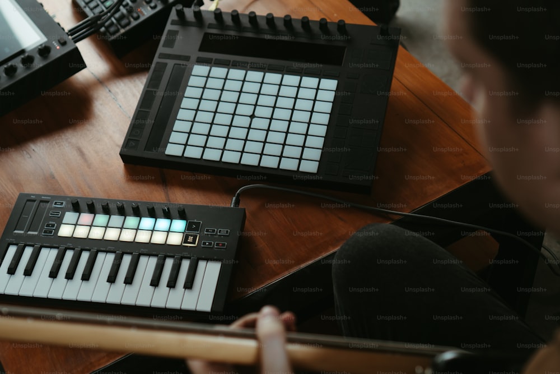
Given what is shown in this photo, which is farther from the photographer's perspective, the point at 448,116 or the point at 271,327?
the point at 448,116

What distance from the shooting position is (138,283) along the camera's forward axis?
0.80 meters

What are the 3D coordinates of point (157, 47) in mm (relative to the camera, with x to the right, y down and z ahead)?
(-263, -298, 1077)

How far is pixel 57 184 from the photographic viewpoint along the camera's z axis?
0.94 meters

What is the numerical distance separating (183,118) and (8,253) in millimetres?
375

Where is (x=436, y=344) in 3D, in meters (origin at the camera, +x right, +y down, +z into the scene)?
(0.25, 0.25, 0.79)

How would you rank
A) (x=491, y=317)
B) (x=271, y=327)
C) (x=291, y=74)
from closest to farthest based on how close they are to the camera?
1. (x=271, y=327)
2. (x=491, y=317)
3. (x=291, y=74)

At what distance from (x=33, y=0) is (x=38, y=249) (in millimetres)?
552

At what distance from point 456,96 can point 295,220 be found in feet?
1.36

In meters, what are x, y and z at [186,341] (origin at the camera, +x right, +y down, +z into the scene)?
(-0.08, 0.14, 0.45)

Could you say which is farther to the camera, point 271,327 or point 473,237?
point 473,237

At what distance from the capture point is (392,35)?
3.18 feet

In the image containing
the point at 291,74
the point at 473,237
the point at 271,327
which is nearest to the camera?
the point at 271,327

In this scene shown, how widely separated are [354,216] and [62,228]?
0.50m

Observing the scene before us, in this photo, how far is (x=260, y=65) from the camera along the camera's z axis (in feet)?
3.18

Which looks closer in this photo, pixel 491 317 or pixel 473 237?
pixel 491 317

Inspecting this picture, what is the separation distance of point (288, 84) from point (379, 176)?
0.79 ft

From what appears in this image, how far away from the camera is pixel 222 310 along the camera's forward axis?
772 millimetres

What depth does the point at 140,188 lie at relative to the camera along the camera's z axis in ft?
3.05

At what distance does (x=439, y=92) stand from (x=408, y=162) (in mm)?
183

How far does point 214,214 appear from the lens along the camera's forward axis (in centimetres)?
85

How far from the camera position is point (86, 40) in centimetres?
112

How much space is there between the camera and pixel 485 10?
37cm
